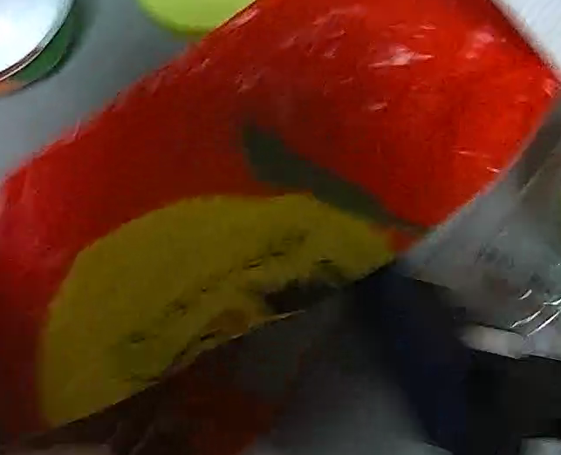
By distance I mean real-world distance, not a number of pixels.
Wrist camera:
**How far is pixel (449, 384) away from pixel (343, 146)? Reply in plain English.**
In the real scene, pixel (449, 384) and pixel (343, 146) are separated by 49 mm, point to point.

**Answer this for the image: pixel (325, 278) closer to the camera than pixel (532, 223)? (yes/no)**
yes

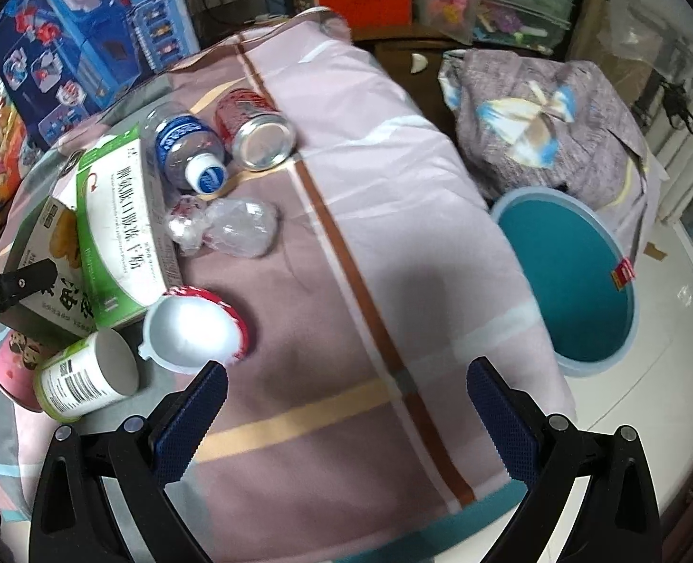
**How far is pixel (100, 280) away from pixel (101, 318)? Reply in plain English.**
In the real scene, pixel (100, 280) and pixel (101, 318) are separated by 27 mm, point to point.

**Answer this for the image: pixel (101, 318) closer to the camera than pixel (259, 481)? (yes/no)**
no

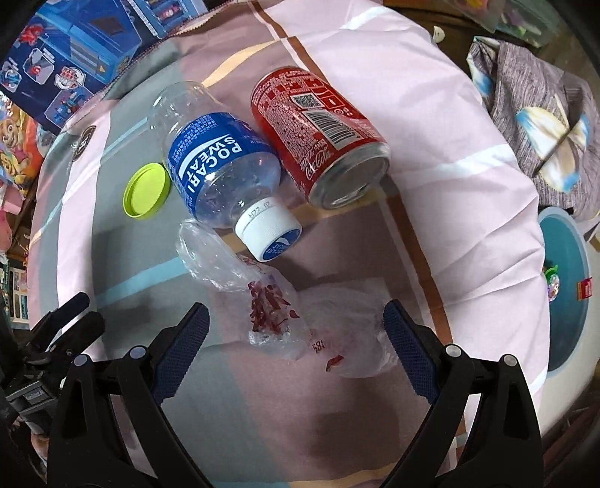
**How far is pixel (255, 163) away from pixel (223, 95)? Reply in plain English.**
In the real scene, pixel (255, 163) and pixel (223, 95) are separated by 151 mm, point to point.

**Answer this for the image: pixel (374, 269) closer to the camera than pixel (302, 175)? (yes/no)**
no

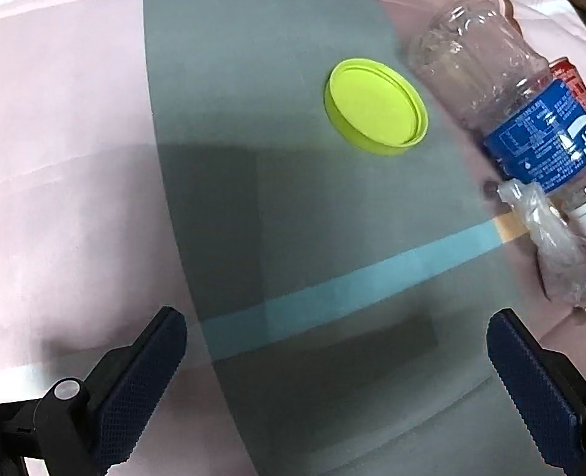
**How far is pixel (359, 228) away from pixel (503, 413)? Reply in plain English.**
In the real scene, pixel (359, 228) and pixel (503, 413) are separated by 117 mm, point to point.

